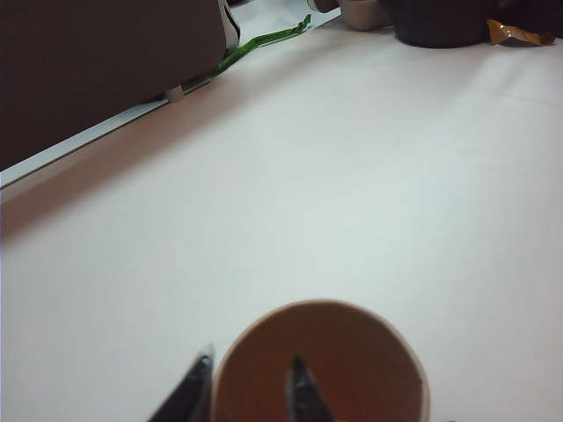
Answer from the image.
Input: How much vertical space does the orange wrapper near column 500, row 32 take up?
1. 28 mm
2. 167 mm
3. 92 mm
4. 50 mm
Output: 1. 28 mm
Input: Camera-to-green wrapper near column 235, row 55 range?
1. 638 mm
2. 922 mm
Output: 1. 638 mm
